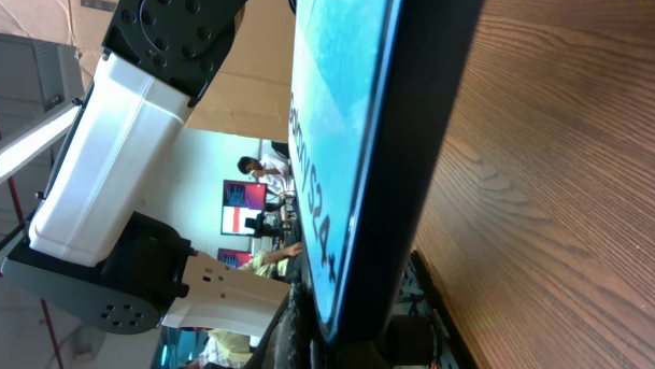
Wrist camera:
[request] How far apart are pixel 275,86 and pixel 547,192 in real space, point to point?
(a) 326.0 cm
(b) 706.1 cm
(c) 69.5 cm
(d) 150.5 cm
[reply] c
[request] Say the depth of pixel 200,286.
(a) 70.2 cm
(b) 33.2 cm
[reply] b
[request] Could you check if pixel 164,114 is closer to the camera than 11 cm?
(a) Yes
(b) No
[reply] b
